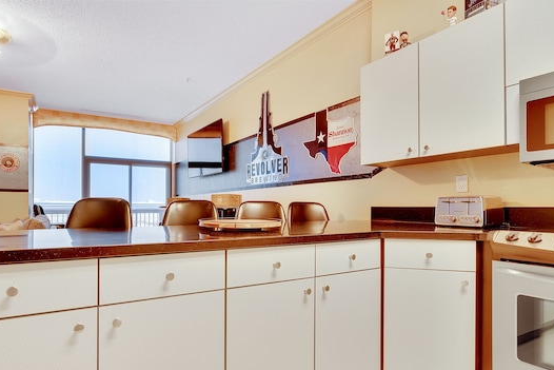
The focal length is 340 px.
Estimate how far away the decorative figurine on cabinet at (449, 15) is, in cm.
210.0
